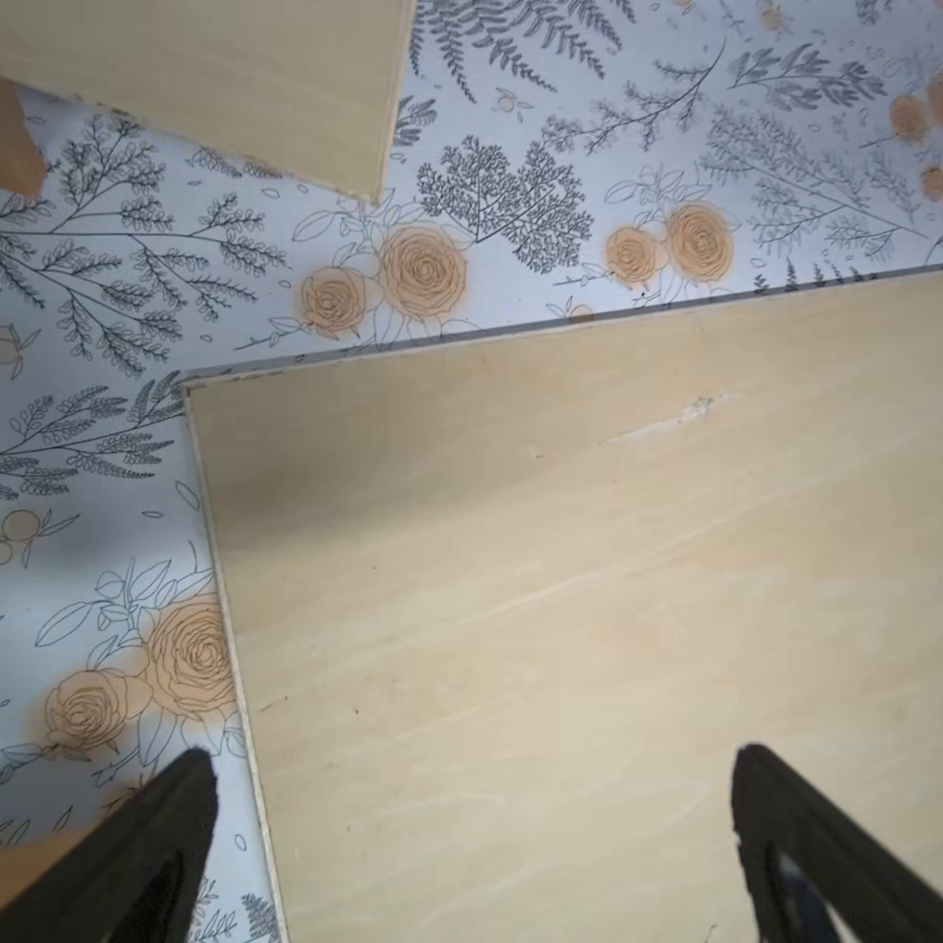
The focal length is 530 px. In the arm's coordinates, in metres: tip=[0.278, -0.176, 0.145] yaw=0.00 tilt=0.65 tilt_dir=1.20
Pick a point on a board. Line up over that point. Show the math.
Board: pixel (588, 555)
Going straight down, the gripper lands at: (388, 642)
Gap right in the image ≈ 0.090 m
Gap up in the image ≈ 0.032 m
Image right, in the arm's axes = (cos(yaw), sin(yaw)) = (cos(0.00), sin(0.00)) = (1.000, 0.000)
Image up, in the arm's axes = (-sin(yaw), cos(yaw)) = (0.000, 1.000)
Move = gap right × image right + gap up × image up = 0.090 × (1.000, 0.000) + 0.032 × (0.000, 1.000) = (0.090, 0.032) m
New position = tip + move = (0.278, -0.176) + (0.090, 0.032) = (0.368, -0.144) m
Distance to move = √(0.090² + 0.032²) = 0.096 m
Lined up already (within 0.02 m)? 0.096 ≥ 0.02, so no
